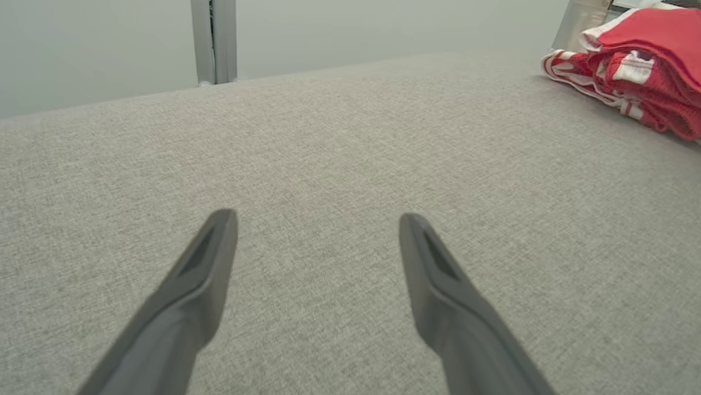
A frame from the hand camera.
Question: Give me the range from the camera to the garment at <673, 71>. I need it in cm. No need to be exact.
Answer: 35 centimetres.

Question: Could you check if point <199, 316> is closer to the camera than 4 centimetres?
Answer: No.

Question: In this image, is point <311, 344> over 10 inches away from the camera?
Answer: No.

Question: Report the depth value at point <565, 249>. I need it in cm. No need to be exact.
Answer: 22 centimetres.

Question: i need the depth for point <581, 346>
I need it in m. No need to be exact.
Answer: 0.17 metres.

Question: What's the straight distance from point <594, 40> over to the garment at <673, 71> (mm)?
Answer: 79 millimetres.

